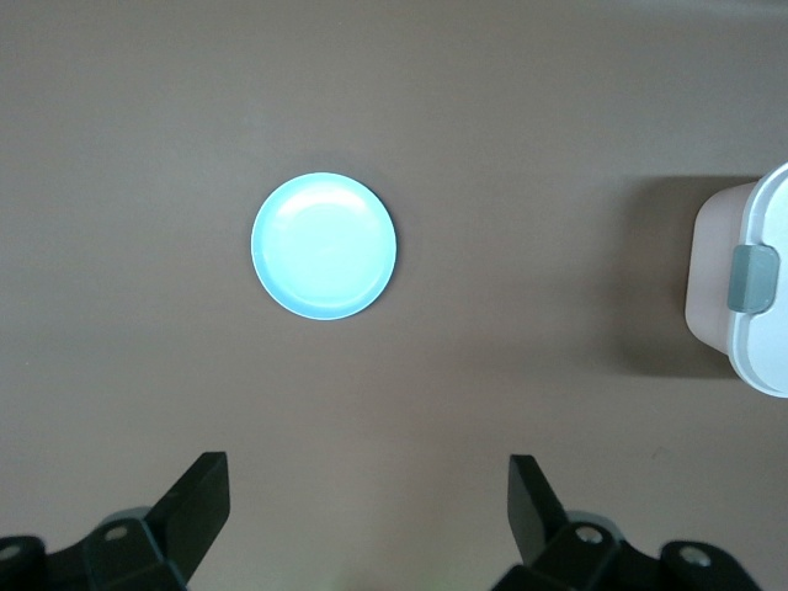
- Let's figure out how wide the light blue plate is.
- 0.185 meters
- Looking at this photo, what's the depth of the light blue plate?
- 0.612 meters
